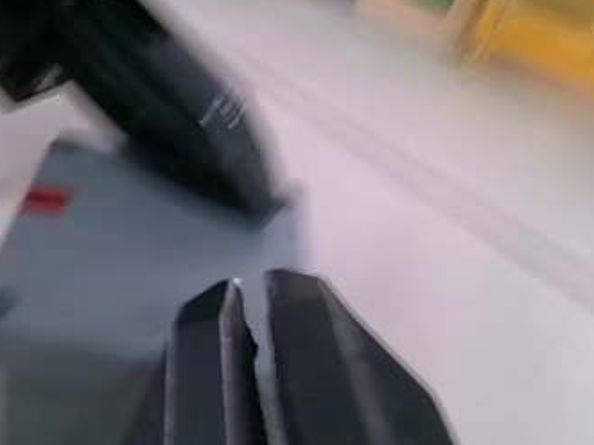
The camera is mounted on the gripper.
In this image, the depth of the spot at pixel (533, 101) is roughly 54.1 cm.
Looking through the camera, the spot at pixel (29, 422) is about 14.3 cm away.
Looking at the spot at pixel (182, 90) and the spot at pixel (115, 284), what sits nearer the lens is the spot at pixel (115, 284).
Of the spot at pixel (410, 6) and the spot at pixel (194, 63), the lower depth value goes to the spot at pixel (194, 63).
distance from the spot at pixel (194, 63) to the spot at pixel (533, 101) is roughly 41.0 cm
